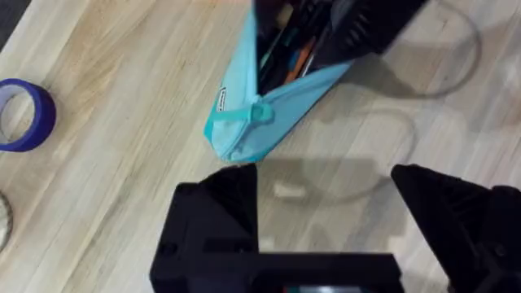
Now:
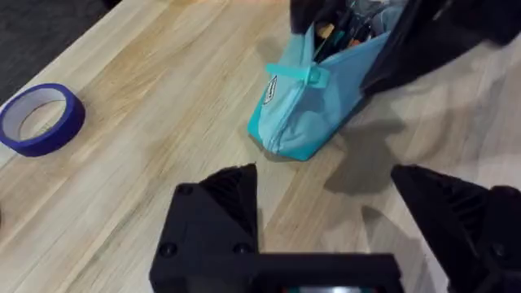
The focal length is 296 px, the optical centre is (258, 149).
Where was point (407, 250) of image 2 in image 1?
[330, 239]
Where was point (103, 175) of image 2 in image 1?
[85, 171]
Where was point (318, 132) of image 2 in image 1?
[265, 143]
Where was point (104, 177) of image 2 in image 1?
[86, 172]
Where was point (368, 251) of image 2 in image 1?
[300, 239]
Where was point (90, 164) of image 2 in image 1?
[72, 160]
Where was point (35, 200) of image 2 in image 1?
[34, 193]
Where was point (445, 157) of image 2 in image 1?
[378, 159]
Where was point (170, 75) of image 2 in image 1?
[129, 61]
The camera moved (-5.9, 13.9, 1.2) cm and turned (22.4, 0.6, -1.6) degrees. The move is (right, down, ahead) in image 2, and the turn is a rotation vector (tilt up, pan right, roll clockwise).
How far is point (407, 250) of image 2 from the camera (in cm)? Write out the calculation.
Match in image 1: (330, 239)
Lens distortion: small
With the camera's turn undone = (330, 239) rotated by (-22.4, -0.6, 1.6) degrees = (338, 394)
Shift in y = 394 - 250 = 144 px
Pixels from centre = 394 - 149 = 245 px
Depth = (focal length · move down - pixels from centre · move ahead) / shift = (296 · 13.9 - 245 · 1.2) / 144 = (4114.4 - 294) / 144 = 3820.4 / 144 = 26.5 cm
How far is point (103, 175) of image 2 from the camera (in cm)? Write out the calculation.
Match in image 1: (85, 171)
Lens distortion: small
With the camera's turn undone = (85, 171) rotated by (-22.4, -0.6, 1.6) degrees = (59, 292)
Shift in y = 292 - 175 = 117 px
Pixels from centre = 292 - 149 = 143 px
Depth = (focal length · move down - pixels from centre · move ahead) / shift = (296 · 13.9 - 143 · 1.2) / 117 = (4114.4 - 171.6) / 117 = 3942.8 / 117 = 33.7 cm
